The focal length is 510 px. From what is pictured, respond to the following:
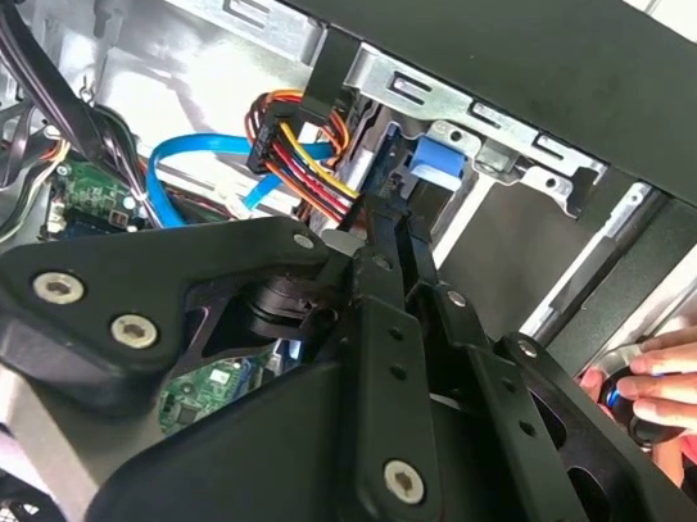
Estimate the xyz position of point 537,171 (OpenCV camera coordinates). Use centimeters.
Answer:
(6.0, -2.9, 16.2)

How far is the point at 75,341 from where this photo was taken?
0.211 ft

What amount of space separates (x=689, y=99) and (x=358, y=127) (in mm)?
120

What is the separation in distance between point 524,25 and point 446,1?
2.1cm

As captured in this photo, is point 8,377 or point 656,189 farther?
point 656,189

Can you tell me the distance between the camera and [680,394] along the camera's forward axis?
1.153 feet

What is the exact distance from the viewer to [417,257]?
0.456 ft

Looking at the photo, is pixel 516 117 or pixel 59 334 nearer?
pixel 59 334

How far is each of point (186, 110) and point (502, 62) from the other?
230mm

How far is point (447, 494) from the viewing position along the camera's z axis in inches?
2.88

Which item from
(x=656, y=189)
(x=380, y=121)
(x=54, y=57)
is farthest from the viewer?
(x=54, y=57)

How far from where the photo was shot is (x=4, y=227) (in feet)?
1.06

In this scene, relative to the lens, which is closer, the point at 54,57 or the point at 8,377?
the point at 8,377

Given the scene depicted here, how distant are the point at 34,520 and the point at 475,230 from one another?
0.35 meters

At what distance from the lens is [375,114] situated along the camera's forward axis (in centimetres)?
20.4

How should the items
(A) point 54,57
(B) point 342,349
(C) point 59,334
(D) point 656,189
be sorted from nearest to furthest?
(C) point 59,334, (B) point 342,349, (D) point 656,189, (A) point 54,57

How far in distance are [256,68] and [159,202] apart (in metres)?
0.16

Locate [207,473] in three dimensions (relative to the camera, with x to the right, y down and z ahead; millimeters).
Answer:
(-17, 25, 60)

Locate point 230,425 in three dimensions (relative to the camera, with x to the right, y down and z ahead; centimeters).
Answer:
(-1.6, 2.2, 6.8)

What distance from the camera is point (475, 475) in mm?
79

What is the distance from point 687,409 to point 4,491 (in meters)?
0.48

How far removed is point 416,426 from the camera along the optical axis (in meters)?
0.07

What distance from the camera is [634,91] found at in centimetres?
13.5
